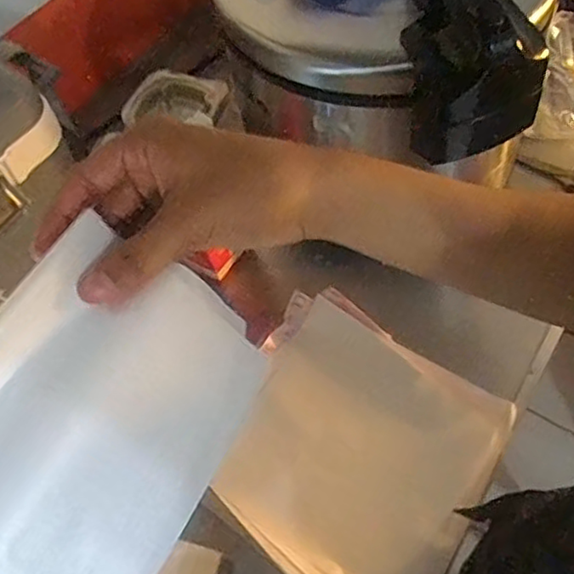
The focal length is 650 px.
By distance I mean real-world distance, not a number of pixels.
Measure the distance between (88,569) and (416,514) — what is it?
455 millimetres

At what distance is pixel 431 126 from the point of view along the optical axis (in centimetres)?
60.4

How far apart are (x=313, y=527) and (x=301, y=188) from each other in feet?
1.583

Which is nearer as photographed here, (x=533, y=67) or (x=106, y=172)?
(x=106, y=172)

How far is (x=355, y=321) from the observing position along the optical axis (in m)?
0.779

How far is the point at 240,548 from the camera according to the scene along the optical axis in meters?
0.707

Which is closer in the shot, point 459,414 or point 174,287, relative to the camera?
point 174,287

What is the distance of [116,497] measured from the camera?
322 millimetres

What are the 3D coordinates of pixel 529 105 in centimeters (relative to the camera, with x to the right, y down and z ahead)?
(22.1, -16.5, 55.5)

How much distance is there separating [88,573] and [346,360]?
492mm

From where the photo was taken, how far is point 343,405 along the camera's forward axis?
765 millimetres

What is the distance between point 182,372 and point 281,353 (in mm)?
448

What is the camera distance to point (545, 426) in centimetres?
146.1

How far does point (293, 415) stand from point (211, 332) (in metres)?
0.432

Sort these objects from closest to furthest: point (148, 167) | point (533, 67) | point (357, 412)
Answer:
point (148, 167)
point (533, 67)
point (357, 412)

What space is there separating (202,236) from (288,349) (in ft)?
1.548

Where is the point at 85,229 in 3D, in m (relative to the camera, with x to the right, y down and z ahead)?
(-0.098, -0.030, 0.329)

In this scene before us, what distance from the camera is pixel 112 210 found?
0.357 m

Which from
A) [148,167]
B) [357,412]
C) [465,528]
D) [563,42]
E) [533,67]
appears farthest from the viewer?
[563,42]

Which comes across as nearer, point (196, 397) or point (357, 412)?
point (196, 397)

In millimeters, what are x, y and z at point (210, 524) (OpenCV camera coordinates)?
(-75, 240, 716)

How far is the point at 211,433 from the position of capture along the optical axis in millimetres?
352

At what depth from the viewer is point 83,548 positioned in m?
0.311
